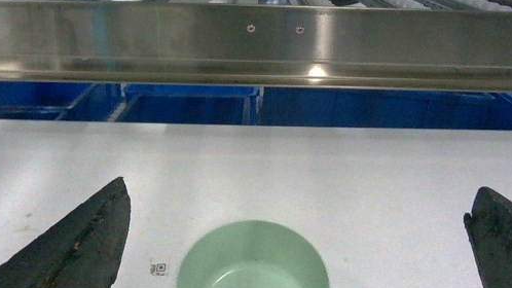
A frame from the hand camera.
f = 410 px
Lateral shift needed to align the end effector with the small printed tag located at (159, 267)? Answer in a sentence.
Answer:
The horizontal offset in the image from the tool tip to the small printed tag located at (159, 267) is 0.105 m to the left.
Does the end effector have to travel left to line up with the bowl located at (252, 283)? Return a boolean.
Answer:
true
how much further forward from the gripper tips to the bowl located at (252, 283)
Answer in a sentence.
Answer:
The along-axis distance from the fingertips to the bowl located at (252, 283) works out to 0.157 m.
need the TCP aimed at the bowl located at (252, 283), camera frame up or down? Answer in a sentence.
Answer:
Per the wrist feed, pointing the jaws at the bowl located at (252, 283) needs a move down.
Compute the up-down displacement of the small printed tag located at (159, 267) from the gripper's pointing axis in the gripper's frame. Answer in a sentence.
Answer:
Relative to where the jaws point in the wrist view, the small printed tag located at (159, 267) is 0.248 m down.
